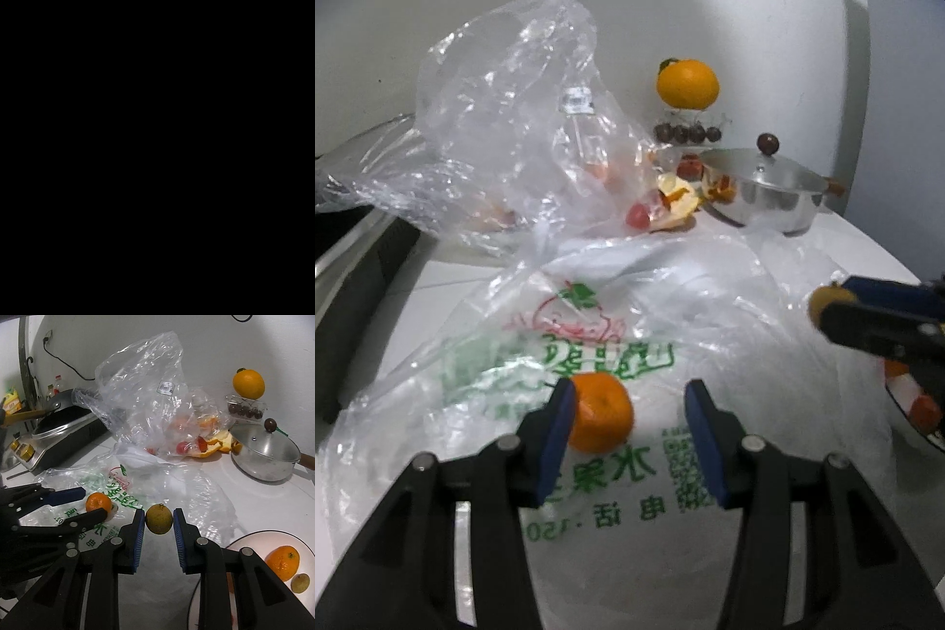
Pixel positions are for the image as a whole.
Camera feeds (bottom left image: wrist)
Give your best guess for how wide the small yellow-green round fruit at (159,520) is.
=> 1.0 inches
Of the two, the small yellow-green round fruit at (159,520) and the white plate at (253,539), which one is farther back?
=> the white plate
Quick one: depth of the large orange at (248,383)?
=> 11.2 inches
